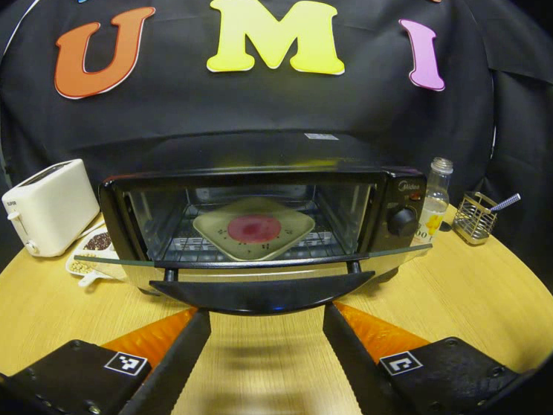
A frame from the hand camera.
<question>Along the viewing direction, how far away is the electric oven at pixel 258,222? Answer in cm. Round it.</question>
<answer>34</answer>
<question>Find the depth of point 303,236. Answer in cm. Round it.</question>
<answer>32</answer>
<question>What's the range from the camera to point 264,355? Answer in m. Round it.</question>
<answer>0.21</answer>
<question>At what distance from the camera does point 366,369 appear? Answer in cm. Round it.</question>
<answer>7</answer>
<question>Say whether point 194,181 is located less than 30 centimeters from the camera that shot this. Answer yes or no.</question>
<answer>yes</answer>
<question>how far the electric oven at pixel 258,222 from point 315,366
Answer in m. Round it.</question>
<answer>0.23</answer>
